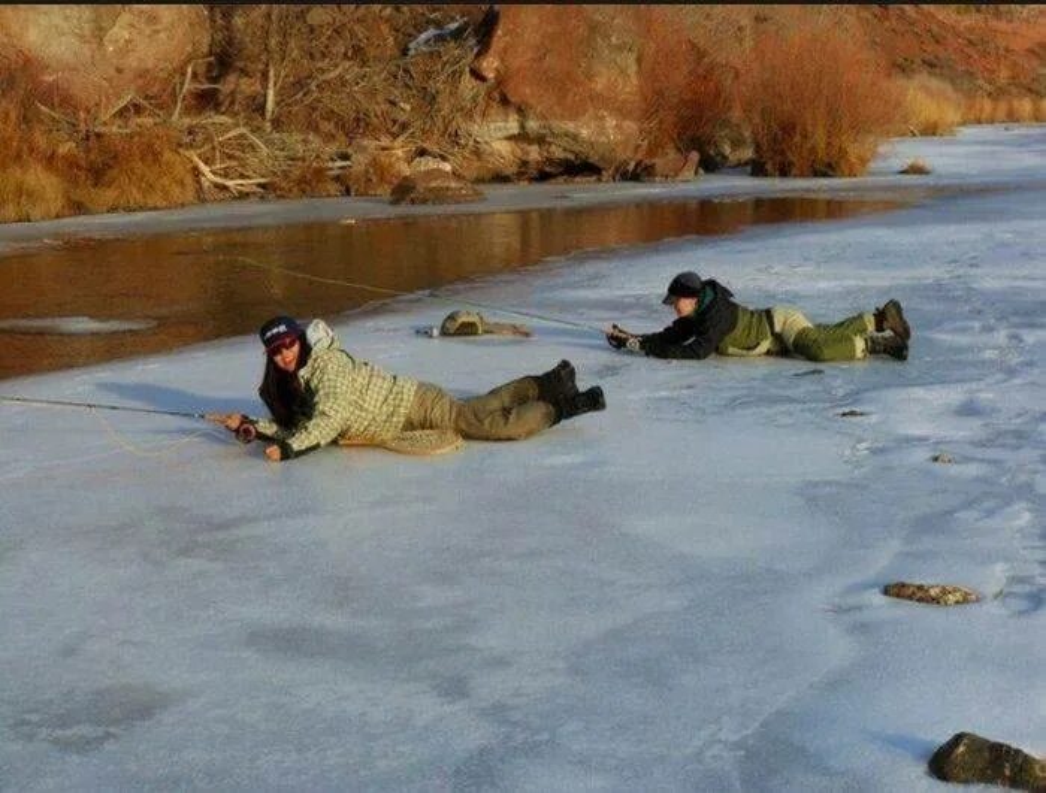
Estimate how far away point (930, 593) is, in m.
4.945
